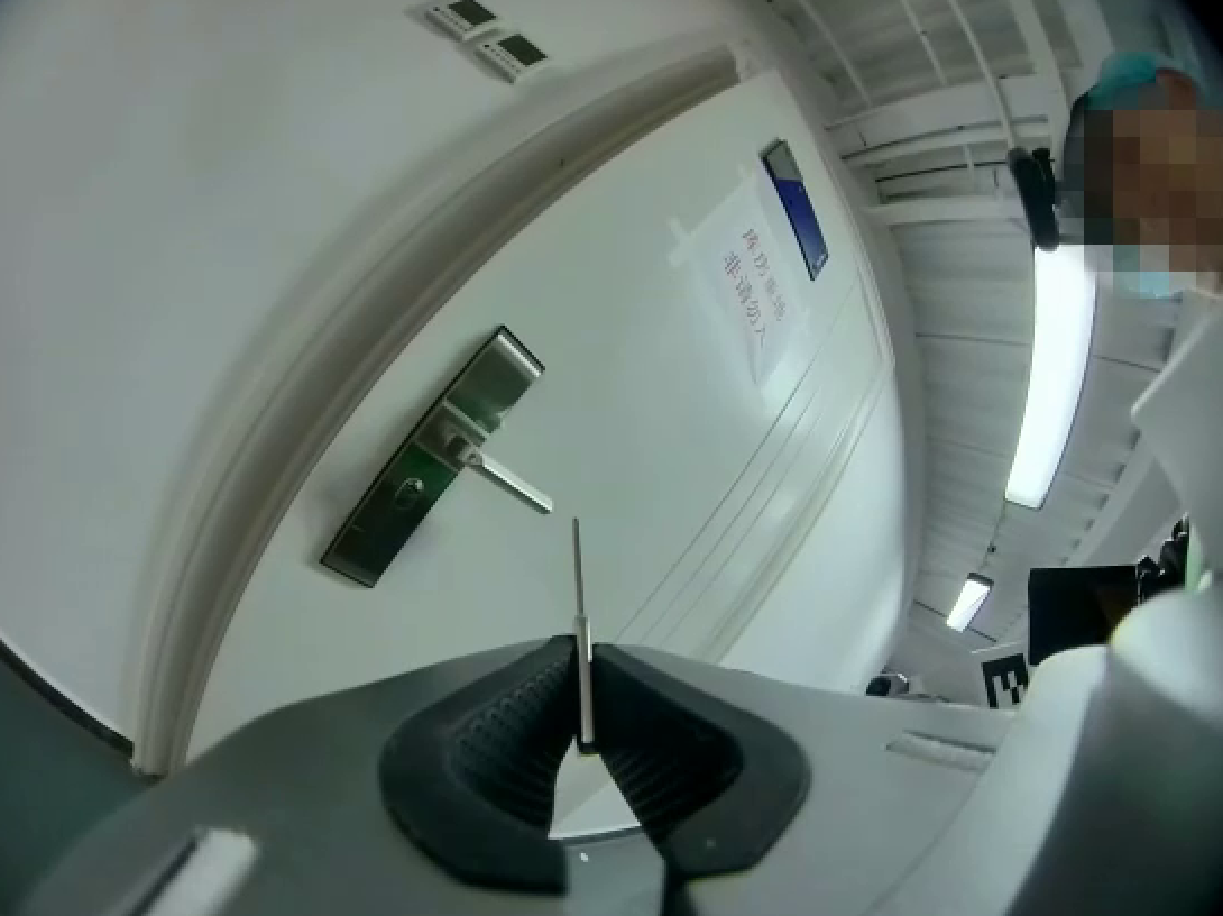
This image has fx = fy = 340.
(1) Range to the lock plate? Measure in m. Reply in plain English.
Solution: That's 0.337 metres.
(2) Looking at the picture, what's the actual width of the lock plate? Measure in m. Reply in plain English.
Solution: Just about 0.067 metres.
